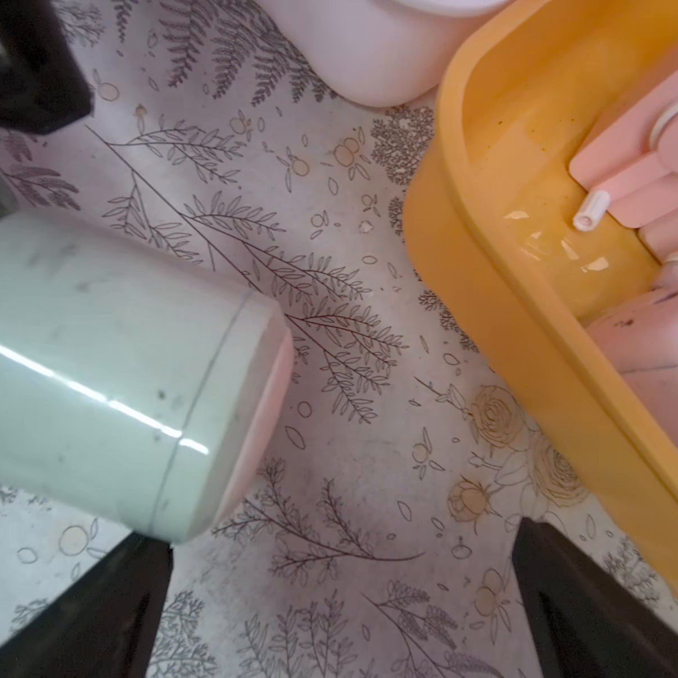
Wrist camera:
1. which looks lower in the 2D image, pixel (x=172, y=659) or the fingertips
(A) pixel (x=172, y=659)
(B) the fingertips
A
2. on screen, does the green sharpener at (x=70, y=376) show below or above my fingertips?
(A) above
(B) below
A
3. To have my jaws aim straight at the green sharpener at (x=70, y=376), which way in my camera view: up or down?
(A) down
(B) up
B
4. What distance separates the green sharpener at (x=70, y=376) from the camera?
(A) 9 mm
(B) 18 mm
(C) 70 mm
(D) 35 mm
C
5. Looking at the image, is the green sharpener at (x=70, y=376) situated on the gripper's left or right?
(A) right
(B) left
B
